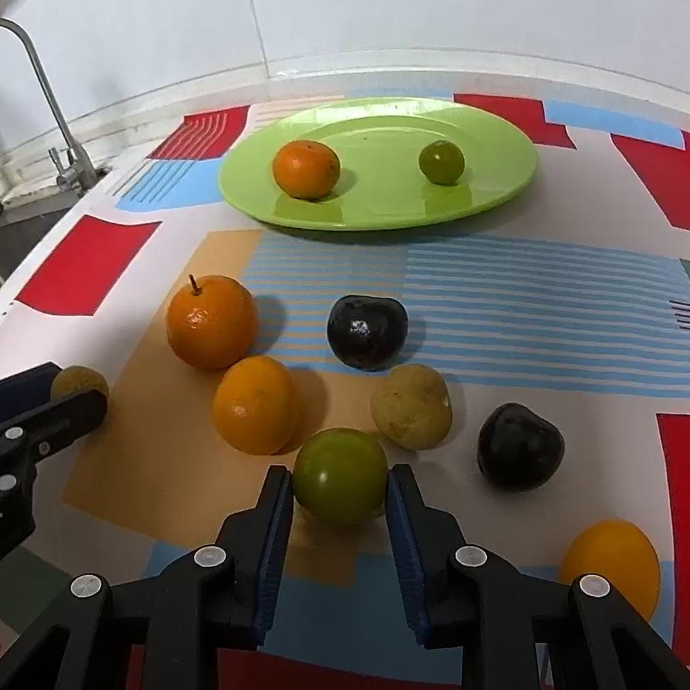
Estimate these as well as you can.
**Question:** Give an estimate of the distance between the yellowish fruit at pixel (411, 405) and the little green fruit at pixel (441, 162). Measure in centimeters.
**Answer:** Approx. 16.9 centimeters

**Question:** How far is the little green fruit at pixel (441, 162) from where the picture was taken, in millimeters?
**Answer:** Approx. 225 millimeters

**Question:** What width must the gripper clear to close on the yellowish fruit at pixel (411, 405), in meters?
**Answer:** Approx. 0.026 meters

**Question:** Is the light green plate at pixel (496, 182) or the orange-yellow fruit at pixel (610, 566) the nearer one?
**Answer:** The orange-yellow fruit

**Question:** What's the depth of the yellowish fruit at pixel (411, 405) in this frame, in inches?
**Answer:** Approx. 5.0 inches

